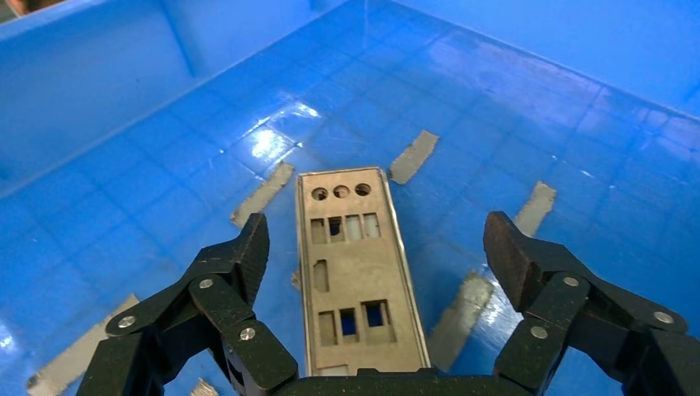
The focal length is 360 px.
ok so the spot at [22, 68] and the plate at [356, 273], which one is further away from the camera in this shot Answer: spot at [22, 68]
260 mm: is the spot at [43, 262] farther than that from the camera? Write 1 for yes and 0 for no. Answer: 0
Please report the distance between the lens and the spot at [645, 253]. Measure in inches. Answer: 6.9
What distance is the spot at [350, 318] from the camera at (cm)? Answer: 14.4
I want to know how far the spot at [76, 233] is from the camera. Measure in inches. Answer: 7.2
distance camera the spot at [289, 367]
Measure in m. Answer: 0.078
